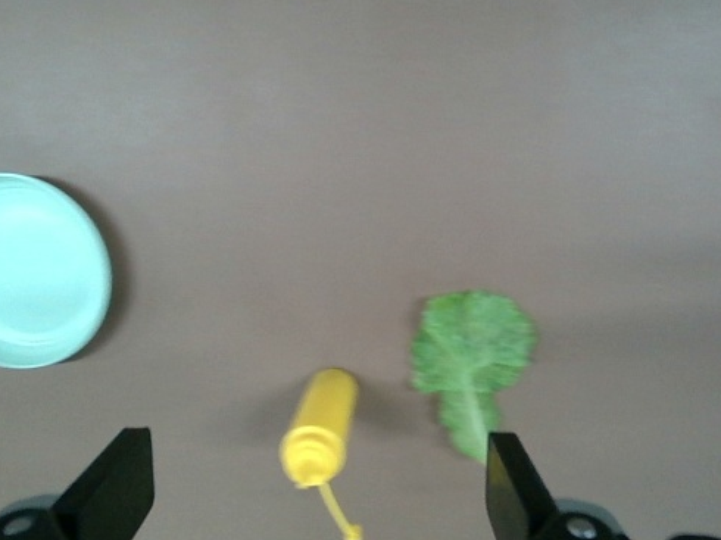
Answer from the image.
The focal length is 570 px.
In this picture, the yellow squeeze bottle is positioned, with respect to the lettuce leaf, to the left.
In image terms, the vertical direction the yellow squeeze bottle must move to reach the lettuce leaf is up.
